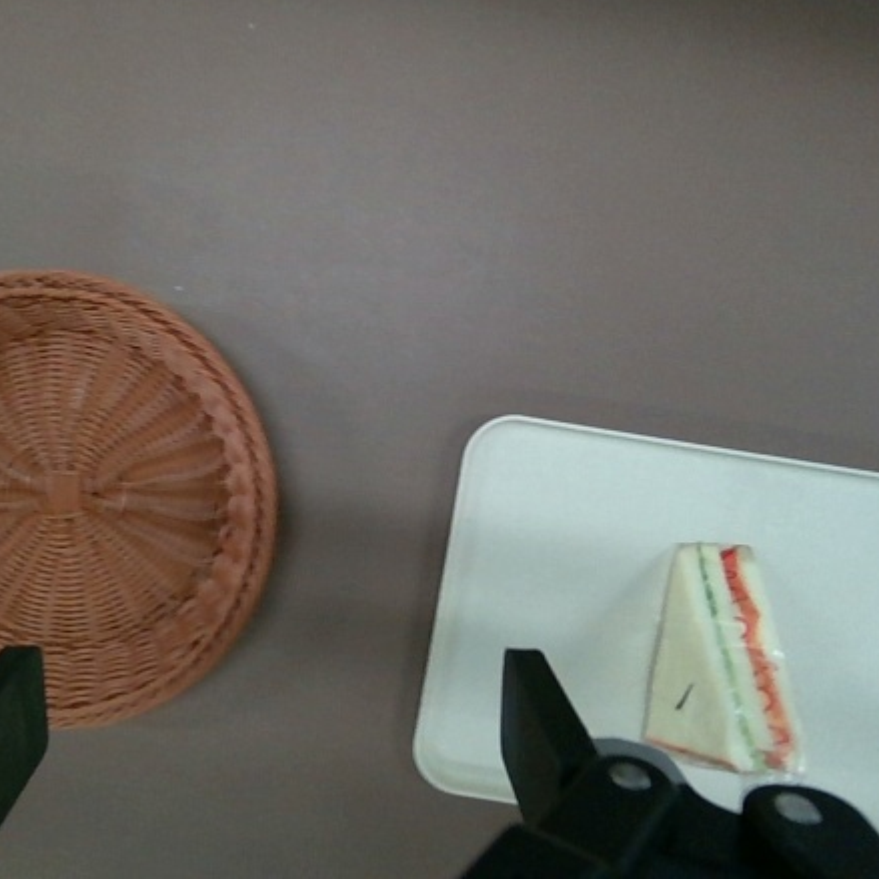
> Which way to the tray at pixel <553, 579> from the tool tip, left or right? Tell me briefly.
My answer: right.
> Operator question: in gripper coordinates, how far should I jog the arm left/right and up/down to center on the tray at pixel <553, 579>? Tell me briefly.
It's 16.2 centimetres to the right and 12.4 centimetres down.
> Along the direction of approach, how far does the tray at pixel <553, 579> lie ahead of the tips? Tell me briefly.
35.1 centimetres more.
